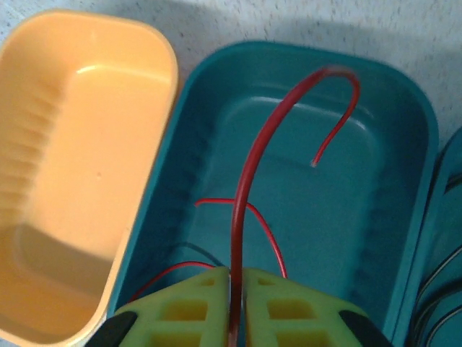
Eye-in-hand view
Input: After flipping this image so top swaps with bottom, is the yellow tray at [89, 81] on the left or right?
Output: Left.
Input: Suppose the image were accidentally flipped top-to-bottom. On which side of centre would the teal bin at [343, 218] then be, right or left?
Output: Right.
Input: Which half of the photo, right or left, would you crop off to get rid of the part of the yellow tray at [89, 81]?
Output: Left.
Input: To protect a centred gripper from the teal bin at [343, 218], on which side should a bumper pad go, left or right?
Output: Right.
